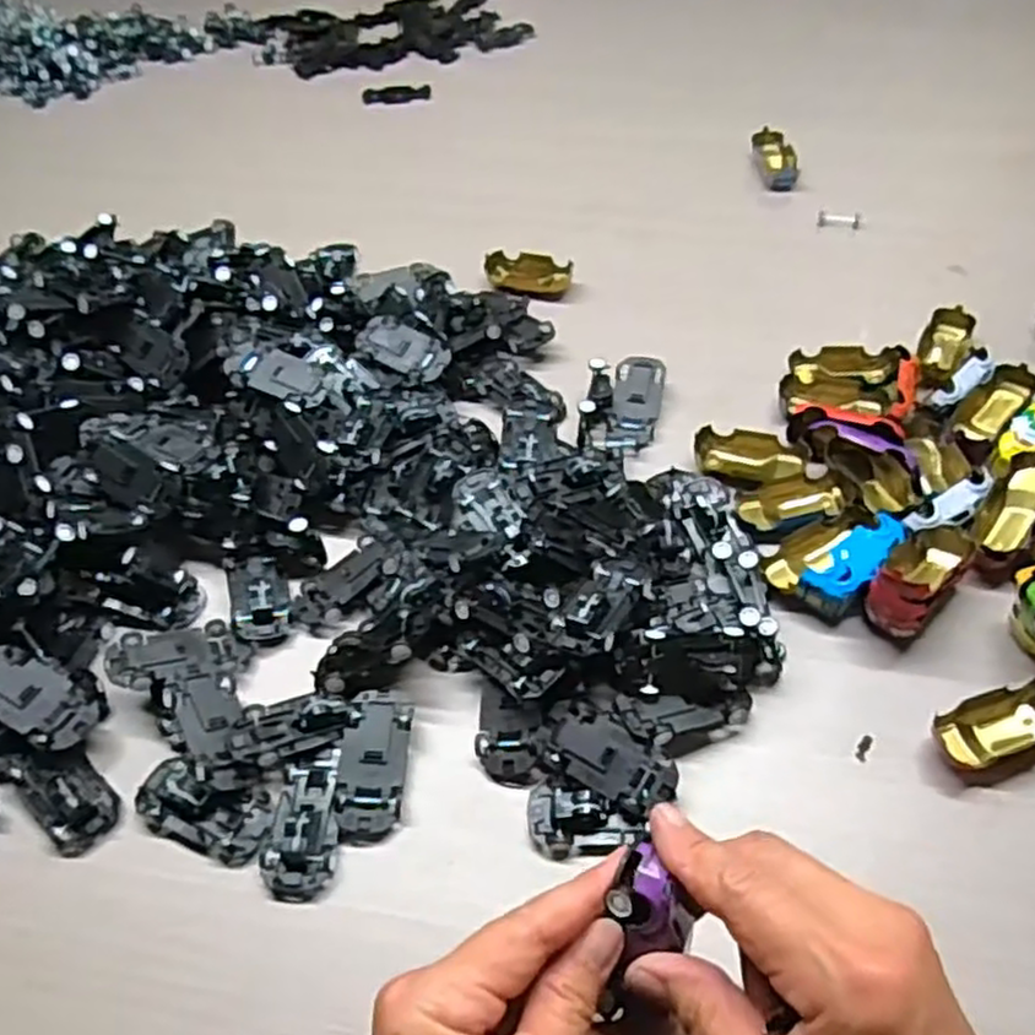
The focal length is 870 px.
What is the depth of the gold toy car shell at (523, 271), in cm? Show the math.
Edges: (483, 269), (572, 279)
Real size ~ 6.5 cm
Apparent size = sqrt((572 - 483)**2 + (279 - 269)**2) = 90 px
Depth = focal length * real size / apparent size = 870 * 6.5 / 90 = 62.8 cm
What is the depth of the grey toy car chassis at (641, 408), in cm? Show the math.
Edges: (642, 356), (632, 449)
Real size ~ 5.8 cm
Apparent size = sqrt((642 - 632)**2 + (449 - 356)**2) = 94 px
Depth = focal length * real size / apparent size = 870 * 5.8 / 94 = 53.7 cm
